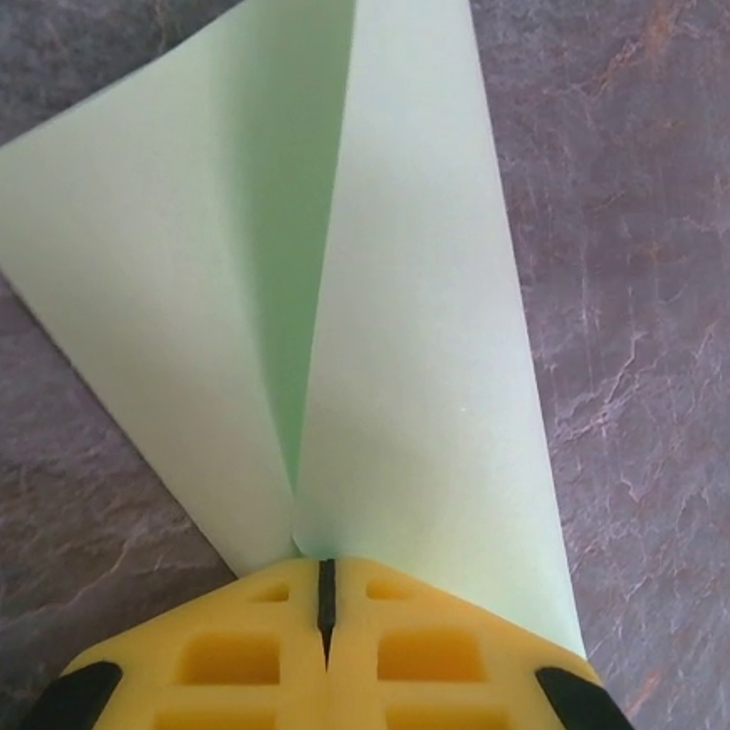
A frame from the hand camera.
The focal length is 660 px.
Query: To center the paper plane @ <393, 314> on the gripper's axis, what sideways and vertical motion is required? A rough figure will do.
Result: Right by 10 millimetres, up by 33 millimetres.
Query: how far away is the paper plane @ <393, 314> from the camera in this shot
A rough figure will do.
Result: ~101 millimetres.
